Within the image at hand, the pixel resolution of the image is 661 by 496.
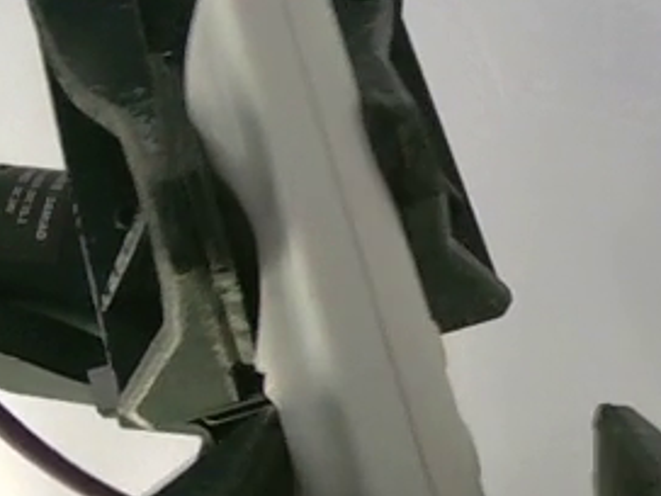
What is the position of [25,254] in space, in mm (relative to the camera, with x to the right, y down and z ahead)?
(-80, 2, 291)

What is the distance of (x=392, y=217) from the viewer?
5.11 inches

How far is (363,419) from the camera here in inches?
4.75

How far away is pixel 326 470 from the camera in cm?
12.5

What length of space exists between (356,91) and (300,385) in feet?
0.12

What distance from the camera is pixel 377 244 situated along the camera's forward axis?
12.7 centimetres

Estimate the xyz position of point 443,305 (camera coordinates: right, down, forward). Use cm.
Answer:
(1.9, 1.0, 17.6)

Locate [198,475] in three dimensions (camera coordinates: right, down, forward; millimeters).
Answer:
(-14, 24, 114)

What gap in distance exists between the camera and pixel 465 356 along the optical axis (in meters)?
0.77

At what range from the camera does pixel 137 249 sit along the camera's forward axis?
0.611ft

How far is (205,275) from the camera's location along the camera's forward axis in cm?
13.2

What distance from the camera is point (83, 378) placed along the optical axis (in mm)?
310

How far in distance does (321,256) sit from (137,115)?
0.05 meters

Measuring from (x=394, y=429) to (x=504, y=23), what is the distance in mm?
594

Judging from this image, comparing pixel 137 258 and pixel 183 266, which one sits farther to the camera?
pixel 137 258

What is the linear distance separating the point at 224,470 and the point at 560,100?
1.995 feet

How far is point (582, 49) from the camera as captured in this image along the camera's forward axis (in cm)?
67.2

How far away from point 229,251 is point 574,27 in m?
0.58

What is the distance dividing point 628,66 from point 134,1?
51.5 centimetres
